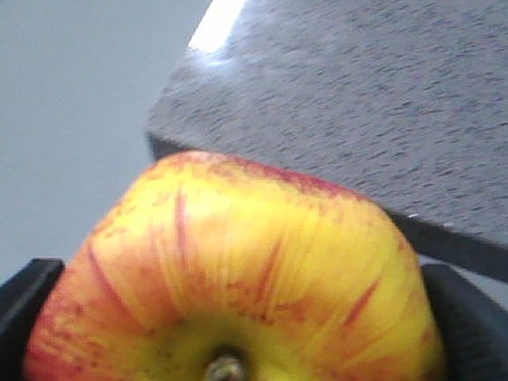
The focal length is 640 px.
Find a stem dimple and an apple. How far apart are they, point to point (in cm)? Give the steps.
Stem dimple: at (226, 375), depth ~ 9.7 cm
Apple: at (237, 329), depth ~ 9.5 cm
Gap in the image plane ~ 0.8 cm
Depth gap = 9.7 - 9.5 = 0.2 cm
Total distance = sqrt(gap in the image plane**2 + depth gap**2) = sqrt(0.8**2 + 0.2**2) = 0.8 cm
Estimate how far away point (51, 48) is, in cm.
162.4
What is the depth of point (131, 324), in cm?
9.4
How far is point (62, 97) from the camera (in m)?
1.533
